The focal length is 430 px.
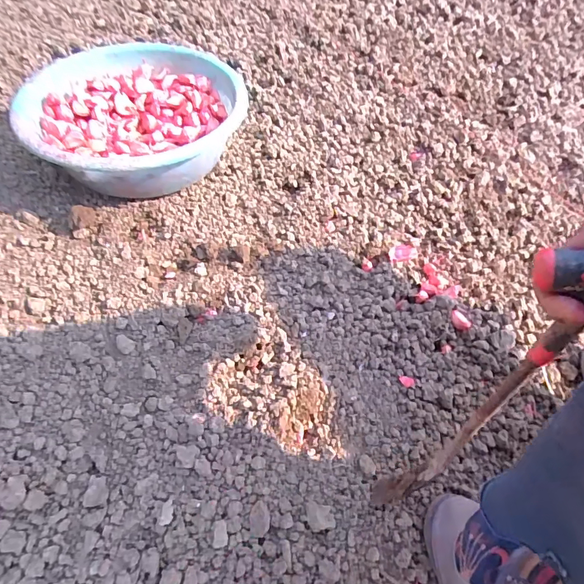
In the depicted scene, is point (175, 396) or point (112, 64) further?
point (112, 64)

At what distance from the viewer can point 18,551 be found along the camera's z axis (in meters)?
0.405

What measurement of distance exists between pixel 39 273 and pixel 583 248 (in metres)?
0.603

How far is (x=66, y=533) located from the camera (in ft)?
1.386

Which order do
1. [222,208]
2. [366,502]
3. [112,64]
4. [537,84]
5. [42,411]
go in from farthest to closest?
1. [537,84]
2. [112,64]
3. [222,208]
4. [42,411]
5. [366,502]

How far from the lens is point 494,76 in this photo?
3.094ft

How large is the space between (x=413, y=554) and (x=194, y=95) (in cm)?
69.8

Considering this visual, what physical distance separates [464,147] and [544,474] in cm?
67.8

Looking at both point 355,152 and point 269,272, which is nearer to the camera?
point 269,272

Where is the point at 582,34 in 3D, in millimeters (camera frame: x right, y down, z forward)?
(751, -667, 1102)

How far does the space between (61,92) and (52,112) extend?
43mm

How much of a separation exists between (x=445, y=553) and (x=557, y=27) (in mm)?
1294

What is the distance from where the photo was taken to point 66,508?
17.02 inches

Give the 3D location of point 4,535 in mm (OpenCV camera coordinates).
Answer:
(-271, 230, 413)

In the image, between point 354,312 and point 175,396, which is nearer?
point 175,396

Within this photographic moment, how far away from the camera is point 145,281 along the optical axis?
0.573 meters

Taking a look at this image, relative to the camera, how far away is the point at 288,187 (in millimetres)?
703

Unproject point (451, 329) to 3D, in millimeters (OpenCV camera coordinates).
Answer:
(204, 48, 547)

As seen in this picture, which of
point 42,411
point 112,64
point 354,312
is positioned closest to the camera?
point 42,411

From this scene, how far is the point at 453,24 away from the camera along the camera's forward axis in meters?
1.074

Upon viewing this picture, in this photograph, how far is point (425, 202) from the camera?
689 mm

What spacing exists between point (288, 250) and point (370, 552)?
1.240 feet

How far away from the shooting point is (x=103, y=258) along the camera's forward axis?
1.944 ft
